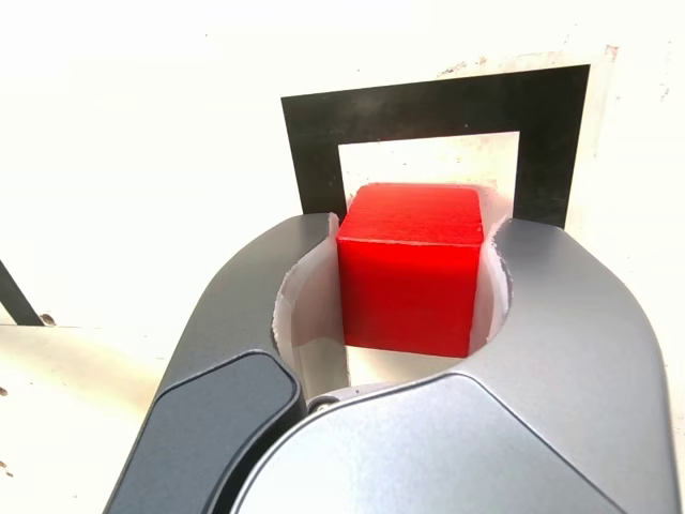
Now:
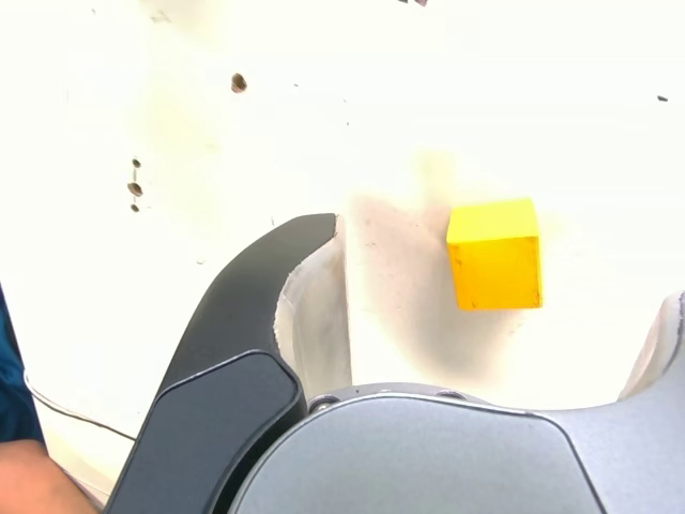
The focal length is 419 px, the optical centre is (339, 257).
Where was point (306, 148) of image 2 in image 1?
[70, 415]
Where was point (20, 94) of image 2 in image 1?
out of view
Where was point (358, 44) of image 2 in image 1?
[42, 353]
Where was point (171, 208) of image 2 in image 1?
[29, 469]
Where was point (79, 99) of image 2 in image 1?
out of view
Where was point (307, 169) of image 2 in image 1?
[82, 427]
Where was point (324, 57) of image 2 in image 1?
[32, 365]
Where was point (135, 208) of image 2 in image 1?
[9, 475]
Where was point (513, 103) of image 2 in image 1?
[152, 360]
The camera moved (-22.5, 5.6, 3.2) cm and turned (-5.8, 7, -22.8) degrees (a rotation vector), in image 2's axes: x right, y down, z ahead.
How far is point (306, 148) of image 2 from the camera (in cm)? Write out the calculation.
Same point in image 1: (70, 415)
Lens distortion: small
Without the rotation = (70, 415) rotated by (5.8, -7, 22.8) degrees = (-38, 248)
Shift in x = -38 - 306 = -344 px
Pixels from centre = -38 - 339 = -377 px
Depth = (focal length * move right - pixels from centre * move ahead) / shift = (419 * (-22.5) - (-377) * 3.2) / (-344) = (-9427.5 - (-1206.4)) / (-344) = -8221.1 / (-344) = 23.9 cm
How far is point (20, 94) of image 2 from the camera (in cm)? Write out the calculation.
Same point in image 1: out of view, so can't triangulate
Estimated depth: about 27.6 cm
